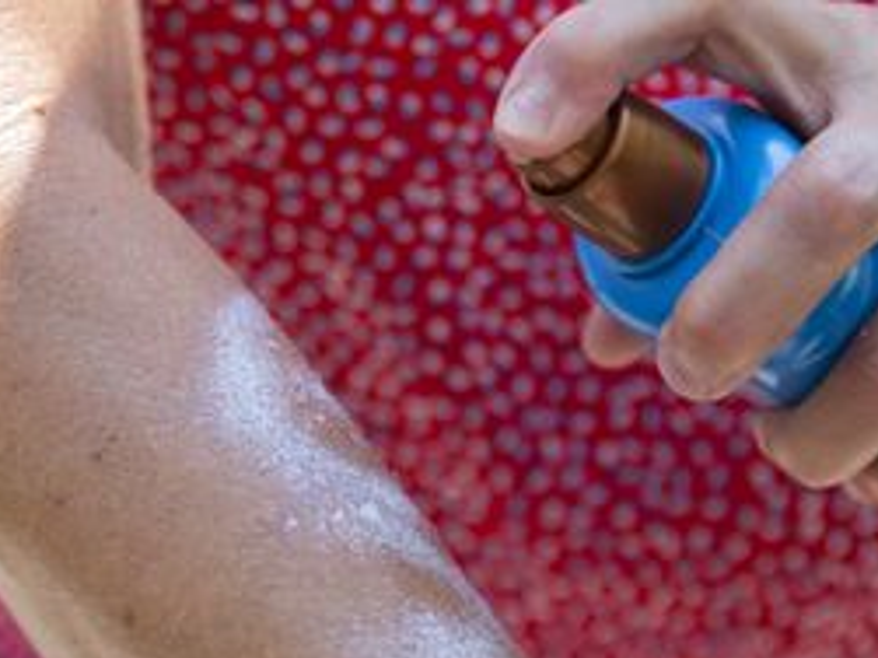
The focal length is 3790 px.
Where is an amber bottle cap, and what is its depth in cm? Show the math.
Location: (627, 180)
Opposite edges: (533, 197), (711, 162)
Apparent span = √((711 - 533)² + (197 - 162)²) = 181 px
True span ≈ 3.2 cm
Depth = focal length × true span / apparent span = 3790 × 3.2 / 181 = 67.0 cm
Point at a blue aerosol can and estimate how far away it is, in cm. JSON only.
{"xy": [690, 215], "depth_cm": 68.2}
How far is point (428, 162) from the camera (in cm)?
75.5
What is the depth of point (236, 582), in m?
0.65
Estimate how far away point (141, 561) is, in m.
0.65
